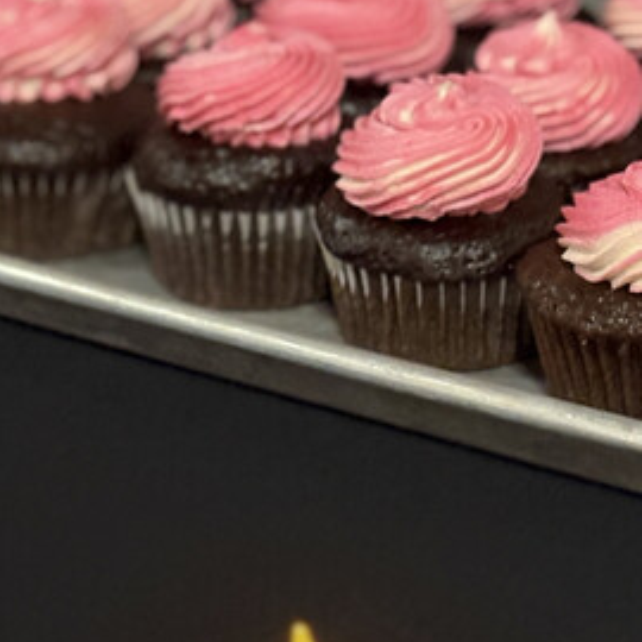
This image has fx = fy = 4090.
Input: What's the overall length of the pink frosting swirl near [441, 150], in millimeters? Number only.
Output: 47
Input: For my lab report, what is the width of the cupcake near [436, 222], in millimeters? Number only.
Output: 66
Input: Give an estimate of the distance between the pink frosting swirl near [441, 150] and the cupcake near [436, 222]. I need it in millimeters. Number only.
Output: 21
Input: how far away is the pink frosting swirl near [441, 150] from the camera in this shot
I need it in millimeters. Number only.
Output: 934
